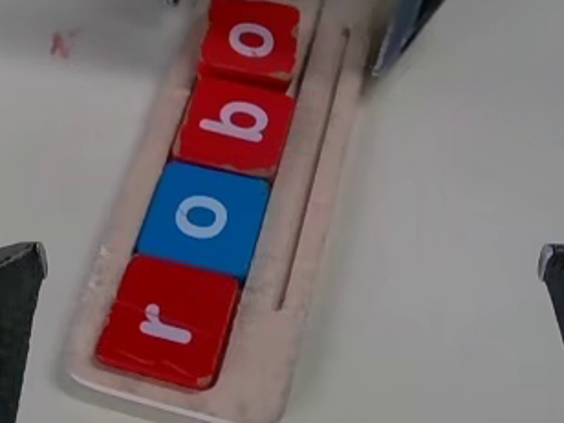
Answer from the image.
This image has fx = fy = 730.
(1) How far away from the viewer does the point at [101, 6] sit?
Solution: 24.1 cm
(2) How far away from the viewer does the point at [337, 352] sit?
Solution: 19.1 cm
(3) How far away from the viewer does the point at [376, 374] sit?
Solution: 18.8 cm
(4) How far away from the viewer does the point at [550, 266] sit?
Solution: 10.1 cm
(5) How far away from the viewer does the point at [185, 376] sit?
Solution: 17.6 cm
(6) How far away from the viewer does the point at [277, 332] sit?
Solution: 18.8 cm
